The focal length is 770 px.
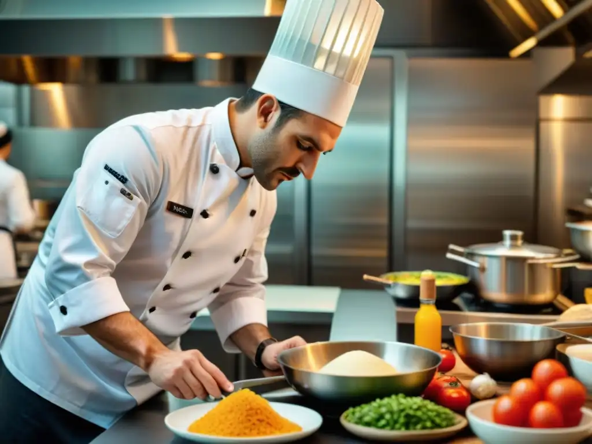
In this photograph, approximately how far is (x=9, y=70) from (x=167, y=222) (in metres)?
3.42

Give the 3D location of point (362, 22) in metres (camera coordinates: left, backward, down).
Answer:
(-0.15, -1.76, -0.46)

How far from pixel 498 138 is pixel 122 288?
3.07 meters

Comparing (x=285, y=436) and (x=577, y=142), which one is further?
(x=577, y=142)

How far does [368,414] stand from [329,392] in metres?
0.11

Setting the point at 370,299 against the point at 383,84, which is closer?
the point at 370,299

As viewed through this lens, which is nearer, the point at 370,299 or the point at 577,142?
the point at 370,299

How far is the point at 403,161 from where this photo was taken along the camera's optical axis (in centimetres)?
441

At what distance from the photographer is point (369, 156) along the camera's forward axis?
14.6ft

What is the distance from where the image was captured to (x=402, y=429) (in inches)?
50.4

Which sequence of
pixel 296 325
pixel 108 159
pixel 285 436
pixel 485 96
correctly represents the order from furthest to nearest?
pixel 485 96 → pixel 296 325 → pixel 108 159 → pixel 285 436

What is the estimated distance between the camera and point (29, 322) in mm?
1902

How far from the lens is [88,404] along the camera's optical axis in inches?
72.0

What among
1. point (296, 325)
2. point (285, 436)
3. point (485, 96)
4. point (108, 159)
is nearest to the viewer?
point (285, 436)

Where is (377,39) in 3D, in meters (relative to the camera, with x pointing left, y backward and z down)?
(-0.47, -4.49, -1.06)

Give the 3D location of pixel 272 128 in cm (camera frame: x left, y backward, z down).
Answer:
(5, -168, -20)

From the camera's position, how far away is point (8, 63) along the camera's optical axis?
179 inches

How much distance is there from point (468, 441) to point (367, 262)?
3.20 meters

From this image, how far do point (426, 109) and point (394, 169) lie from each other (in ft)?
1.25

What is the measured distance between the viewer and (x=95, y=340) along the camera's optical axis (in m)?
1.72

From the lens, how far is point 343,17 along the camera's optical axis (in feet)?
5.67

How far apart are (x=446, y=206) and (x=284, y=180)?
281 centimetres

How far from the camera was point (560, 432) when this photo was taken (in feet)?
3.93
